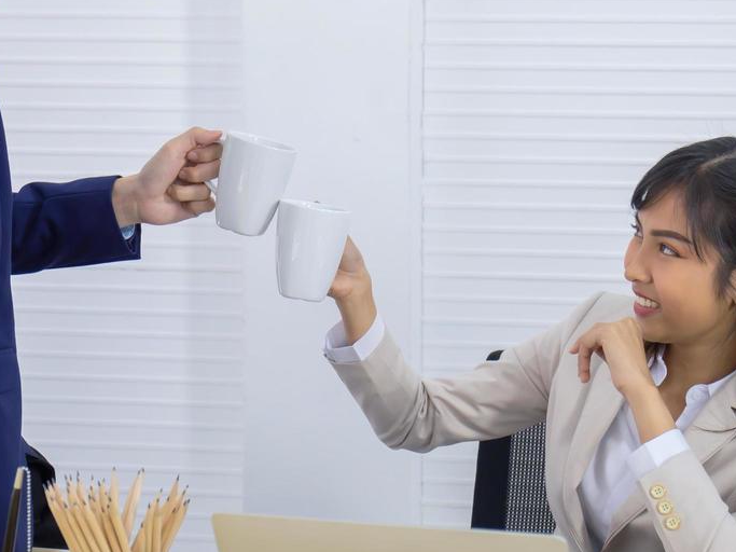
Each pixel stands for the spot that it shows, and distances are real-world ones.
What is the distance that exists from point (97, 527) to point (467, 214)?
1.80 m

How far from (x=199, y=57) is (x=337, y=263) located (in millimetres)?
1485

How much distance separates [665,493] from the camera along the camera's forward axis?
171 centimetres

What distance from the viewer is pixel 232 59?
3.17m

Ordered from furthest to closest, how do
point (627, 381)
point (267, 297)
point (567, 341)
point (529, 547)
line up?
point (267, 297), point (567, 341), point (627, 381), point (529, 547)

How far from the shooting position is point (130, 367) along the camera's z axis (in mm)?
3275

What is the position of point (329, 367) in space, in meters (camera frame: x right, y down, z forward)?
(-0.08, 0.18, 2.89)

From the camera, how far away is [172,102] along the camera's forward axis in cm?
321

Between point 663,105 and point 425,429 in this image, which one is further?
point 663,105

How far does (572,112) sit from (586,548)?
1.23 meters

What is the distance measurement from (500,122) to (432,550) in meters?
1.89

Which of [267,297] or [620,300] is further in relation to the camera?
[267,297]

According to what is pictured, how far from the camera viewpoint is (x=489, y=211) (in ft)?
10.1

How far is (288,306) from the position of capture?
291 cm

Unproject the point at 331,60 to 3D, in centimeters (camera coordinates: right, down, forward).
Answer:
(-7, -42, 287)

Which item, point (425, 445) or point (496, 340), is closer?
point (425, 445)

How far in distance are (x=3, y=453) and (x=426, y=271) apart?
4.75ft

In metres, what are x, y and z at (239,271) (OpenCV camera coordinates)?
(-0.28, -0.01, 3.22)

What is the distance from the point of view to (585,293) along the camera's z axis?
120 inches

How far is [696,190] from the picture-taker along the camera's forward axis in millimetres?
1990

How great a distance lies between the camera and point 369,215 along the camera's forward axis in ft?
9.51

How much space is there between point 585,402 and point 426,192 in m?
1.11

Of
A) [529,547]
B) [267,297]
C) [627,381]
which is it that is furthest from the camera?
[267,297]
